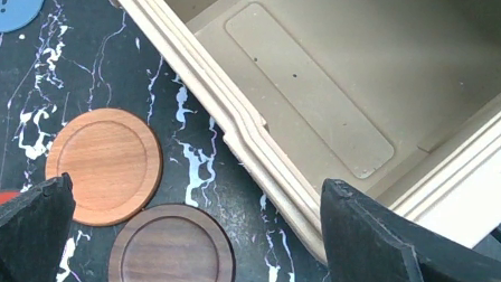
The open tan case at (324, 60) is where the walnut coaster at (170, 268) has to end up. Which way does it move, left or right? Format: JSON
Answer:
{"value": "right"}
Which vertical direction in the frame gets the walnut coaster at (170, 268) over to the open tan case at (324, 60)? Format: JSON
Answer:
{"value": "up"}
